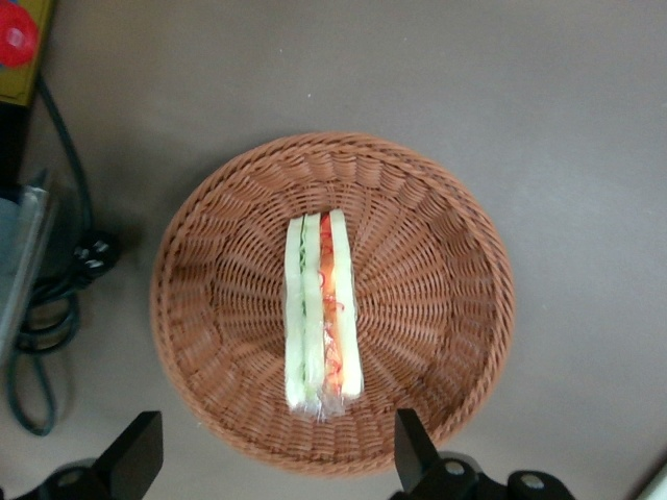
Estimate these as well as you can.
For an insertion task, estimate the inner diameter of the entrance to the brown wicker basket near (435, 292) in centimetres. 27
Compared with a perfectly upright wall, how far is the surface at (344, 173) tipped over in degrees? 28
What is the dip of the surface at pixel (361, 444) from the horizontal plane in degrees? 55
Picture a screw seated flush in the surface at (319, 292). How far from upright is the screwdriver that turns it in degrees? 41
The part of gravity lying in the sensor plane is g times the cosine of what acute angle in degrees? 79
